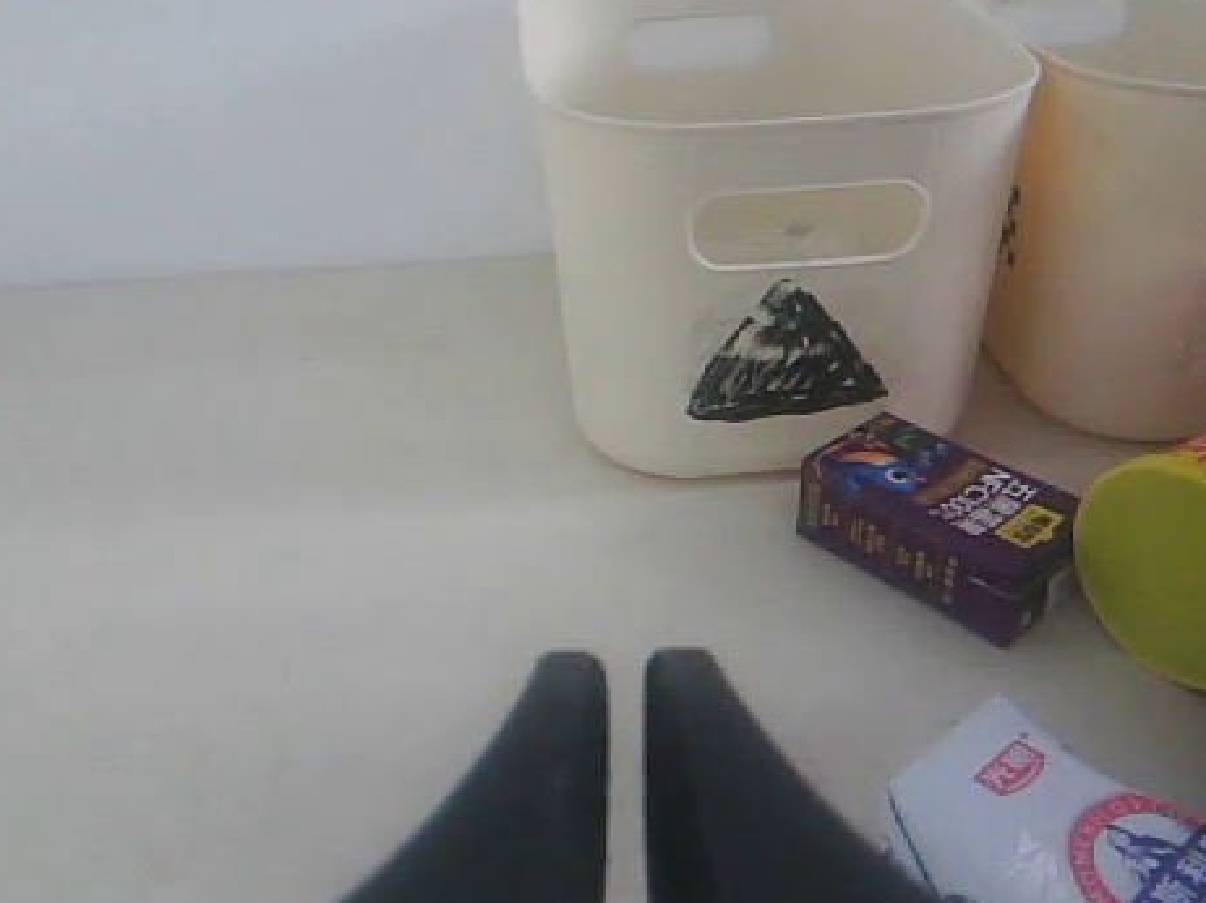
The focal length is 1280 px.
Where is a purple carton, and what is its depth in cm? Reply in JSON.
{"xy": [956, 528], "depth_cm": 39.9}
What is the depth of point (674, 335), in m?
0.444
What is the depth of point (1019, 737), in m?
0.313
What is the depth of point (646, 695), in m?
0.106
